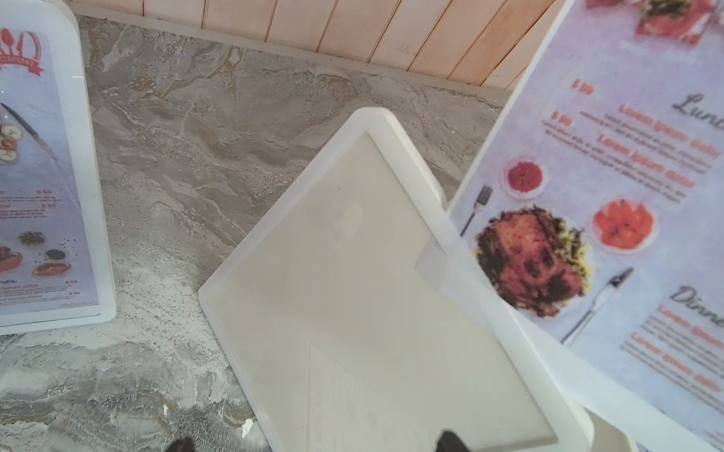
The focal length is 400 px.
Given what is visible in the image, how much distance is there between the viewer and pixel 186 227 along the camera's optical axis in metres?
0.330

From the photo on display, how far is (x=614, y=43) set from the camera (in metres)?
0.154

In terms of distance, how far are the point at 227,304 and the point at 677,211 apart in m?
0.251

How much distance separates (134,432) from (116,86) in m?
0.281

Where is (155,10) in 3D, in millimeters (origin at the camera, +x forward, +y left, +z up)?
(406, 224, 218)

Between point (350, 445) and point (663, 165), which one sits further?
point (350, 445)

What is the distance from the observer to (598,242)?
162 millimetres

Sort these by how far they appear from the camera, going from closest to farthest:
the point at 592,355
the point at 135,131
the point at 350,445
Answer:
the point at 592,355 < the point at 350,445 < the point at 135,131

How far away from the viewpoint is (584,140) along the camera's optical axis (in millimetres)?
161

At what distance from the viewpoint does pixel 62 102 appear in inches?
5.96

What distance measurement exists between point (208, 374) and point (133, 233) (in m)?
0.124

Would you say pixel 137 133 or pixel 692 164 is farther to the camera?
pixel 137 133

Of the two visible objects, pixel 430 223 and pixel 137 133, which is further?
pixel 137 133

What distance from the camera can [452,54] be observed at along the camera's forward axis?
573 mm

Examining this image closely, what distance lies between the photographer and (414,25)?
51.5 centimetres

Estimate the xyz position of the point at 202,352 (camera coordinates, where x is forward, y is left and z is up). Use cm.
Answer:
(30.1, 12.7, -9.3)

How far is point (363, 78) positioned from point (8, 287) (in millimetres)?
411

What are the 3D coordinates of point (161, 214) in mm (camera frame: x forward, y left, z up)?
(325, 173, 9)

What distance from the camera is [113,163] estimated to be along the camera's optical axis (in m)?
0.321

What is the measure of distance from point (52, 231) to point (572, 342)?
0.833 ft

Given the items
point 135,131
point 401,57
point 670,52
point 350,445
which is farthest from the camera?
point 401,57

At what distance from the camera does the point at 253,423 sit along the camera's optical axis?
0.984 feet

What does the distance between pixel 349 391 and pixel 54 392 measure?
0.663 ft
